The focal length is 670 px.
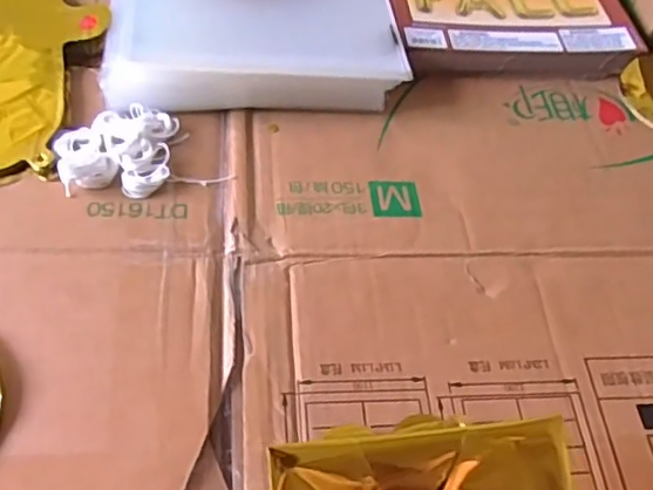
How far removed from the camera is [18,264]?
406 mm

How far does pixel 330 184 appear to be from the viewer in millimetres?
470

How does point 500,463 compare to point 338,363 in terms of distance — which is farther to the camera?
point 338,363

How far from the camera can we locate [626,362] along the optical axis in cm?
40.3

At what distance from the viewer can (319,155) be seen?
488mm

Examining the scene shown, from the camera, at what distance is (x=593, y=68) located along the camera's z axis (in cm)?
57.1

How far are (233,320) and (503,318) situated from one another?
6.51 inches

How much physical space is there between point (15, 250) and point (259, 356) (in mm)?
170

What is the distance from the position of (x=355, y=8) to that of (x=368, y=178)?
0.166m

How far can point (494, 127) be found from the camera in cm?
52.7

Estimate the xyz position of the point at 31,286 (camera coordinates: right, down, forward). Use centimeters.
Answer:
(-17.7, 2.5, 39.5)

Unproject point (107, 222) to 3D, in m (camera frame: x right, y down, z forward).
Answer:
(-0.143, -0.014, 0.435)

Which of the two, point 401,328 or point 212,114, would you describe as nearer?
point 401,328

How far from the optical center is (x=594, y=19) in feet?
1.941

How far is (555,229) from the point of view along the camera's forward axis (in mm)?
465

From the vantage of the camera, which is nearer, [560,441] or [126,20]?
[560,441]

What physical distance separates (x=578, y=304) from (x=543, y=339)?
0.127ft

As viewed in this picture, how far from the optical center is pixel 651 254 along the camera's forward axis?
45.2 cm

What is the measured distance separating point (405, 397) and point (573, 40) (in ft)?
1.168

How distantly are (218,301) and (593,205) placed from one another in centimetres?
27.4

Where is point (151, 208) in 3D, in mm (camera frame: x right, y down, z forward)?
(-116, -24, 446)

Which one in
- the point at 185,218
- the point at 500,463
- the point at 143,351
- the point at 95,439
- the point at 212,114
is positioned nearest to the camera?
the point at 500,463

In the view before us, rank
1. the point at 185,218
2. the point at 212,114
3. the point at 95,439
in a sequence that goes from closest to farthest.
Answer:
the point at 95,439, the point at 185,218, the point at 212,114
